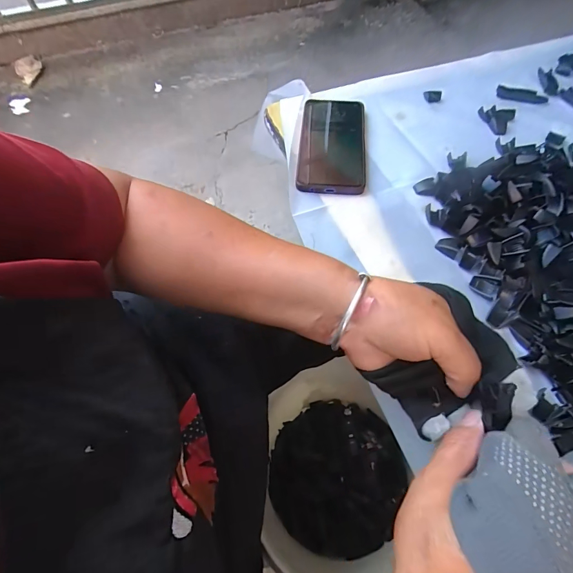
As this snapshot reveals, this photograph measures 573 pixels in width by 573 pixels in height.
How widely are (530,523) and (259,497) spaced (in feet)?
0.817

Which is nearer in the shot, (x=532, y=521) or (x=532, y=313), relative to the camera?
(x=532, y=521)

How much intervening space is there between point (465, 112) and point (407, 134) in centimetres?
8.5

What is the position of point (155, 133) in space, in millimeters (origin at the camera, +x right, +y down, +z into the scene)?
(-459, -533, 1257)

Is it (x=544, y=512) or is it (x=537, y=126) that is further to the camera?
(x=537, y=126)

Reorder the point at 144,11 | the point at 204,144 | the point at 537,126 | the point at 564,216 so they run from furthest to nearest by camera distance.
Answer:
the point at 144,11
the point at 204,144
the point at 537,126
the point at 564,216

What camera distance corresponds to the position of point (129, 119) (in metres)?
1.263

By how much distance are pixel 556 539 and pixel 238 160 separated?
1158 mm

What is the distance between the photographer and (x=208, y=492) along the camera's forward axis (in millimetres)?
237

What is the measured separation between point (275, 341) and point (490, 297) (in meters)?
0.213

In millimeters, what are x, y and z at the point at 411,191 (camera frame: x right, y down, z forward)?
(137, -104, 395)

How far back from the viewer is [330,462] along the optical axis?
2.116ft

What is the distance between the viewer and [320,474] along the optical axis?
25.21 inches

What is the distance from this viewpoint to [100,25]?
4.260 ft

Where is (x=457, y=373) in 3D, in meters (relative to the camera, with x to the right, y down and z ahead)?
(0.105, 0.054, 0.222)

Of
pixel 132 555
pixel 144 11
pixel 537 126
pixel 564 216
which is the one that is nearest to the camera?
pixel 132 555

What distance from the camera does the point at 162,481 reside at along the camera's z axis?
0.602 feet

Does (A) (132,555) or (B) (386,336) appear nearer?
(A) (132,555)

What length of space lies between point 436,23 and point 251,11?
765mm

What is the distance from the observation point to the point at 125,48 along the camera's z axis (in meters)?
1.358

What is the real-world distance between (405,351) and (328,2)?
5.610 feet

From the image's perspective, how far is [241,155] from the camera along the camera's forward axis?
3.769 ft

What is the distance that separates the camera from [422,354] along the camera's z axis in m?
0.225
